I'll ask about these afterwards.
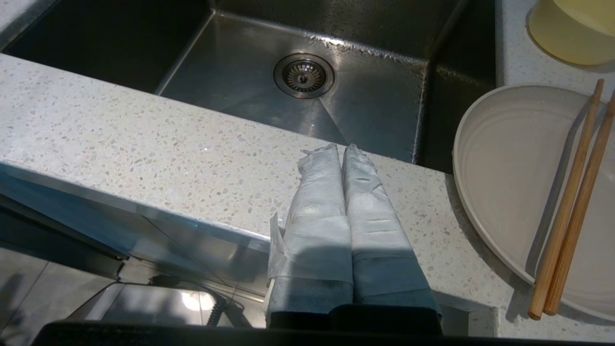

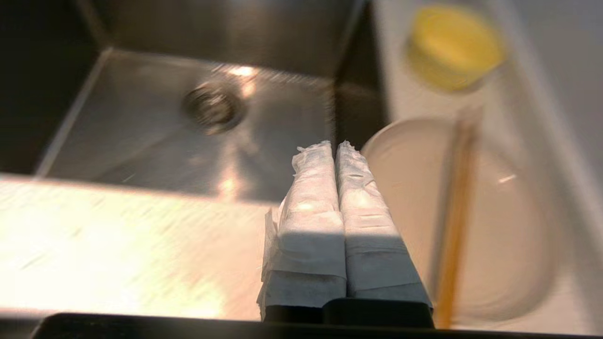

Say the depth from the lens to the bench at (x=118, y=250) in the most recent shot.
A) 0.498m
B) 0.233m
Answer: B
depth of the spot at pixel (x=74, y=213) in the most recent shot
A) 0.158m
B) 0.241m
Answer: B
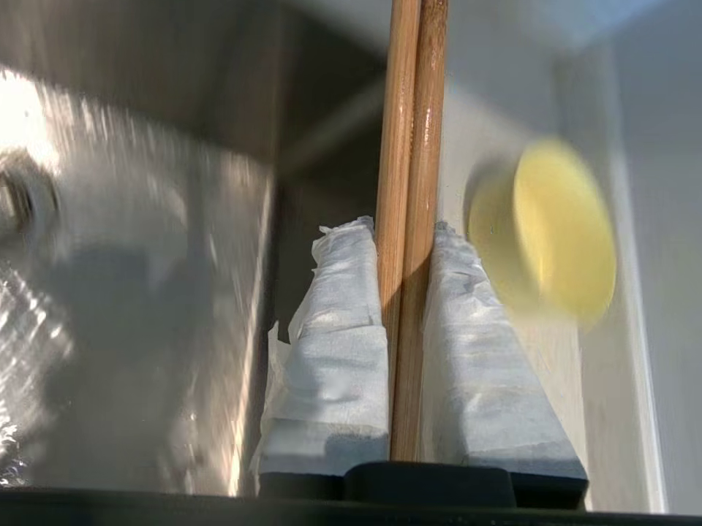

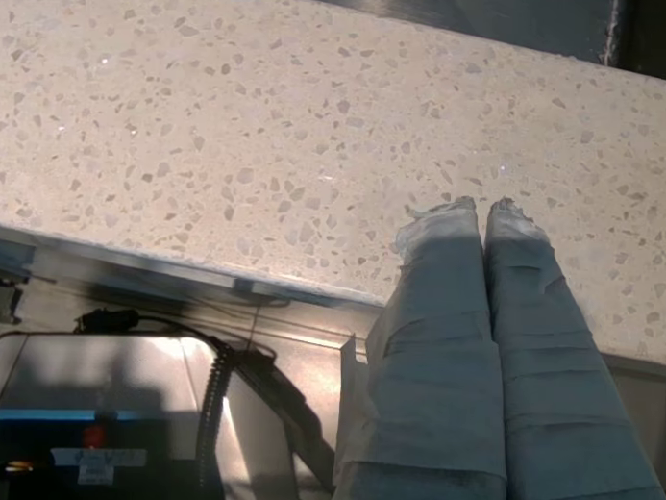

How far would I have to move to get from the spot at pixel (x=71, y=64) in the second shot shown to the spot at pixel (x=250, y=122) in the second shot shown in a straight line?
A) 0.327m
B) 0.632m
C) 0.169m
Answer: A
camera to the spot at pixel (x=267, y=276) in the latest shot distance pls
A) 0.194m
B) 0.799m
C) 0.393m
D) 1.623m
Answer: A
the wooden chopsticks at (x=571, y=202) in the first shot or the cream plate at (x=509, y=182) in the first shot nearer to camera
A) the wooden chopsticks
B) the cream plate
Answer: A
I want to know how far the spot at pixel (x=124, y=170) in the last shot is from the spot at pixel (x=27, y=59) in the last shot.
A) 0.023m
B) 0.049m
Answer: B
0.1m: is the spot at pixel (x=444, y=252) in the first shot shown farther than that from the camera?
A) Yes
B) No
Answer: A
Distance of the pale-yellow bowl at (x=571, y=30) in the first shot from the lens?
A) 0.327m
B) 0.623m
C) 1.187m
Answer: A
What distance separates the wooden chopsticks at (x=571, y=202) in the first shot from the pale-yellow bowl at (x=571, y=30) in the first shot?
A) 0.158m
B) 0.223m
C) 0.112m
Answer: B
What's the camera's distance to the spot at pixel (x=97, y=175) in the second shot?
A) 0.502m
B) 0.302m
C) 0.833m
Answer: A
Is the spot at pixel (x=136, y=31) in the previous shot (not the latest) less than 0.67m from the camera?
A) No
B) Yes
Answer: B
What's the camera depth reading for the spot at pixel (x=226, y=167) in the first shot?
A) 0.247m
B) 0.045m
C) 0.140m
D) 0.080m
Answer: A
